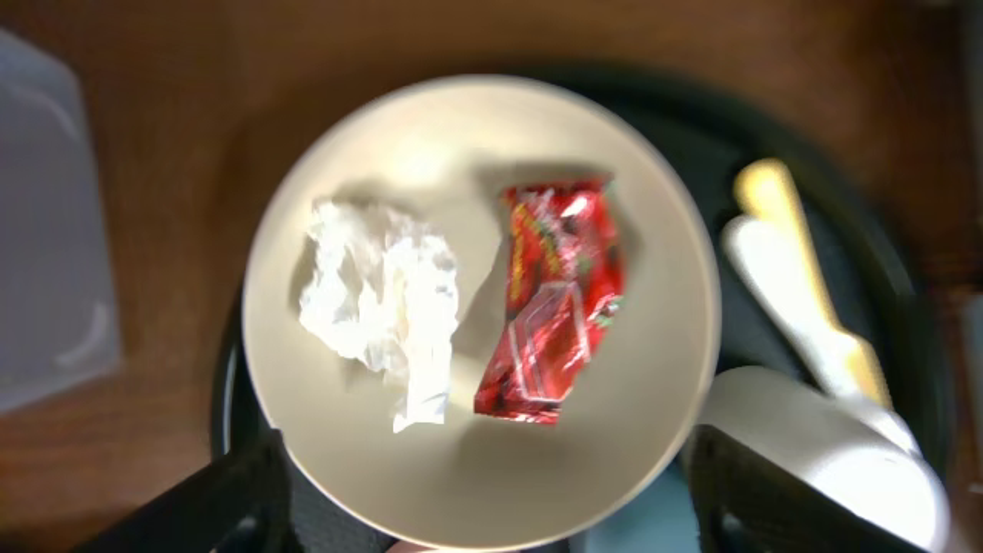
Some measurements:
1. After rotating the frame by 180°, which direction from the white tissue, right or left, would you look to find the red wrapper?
Left.
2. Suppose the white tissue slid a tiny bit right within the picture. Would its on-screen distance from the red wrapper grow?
No.
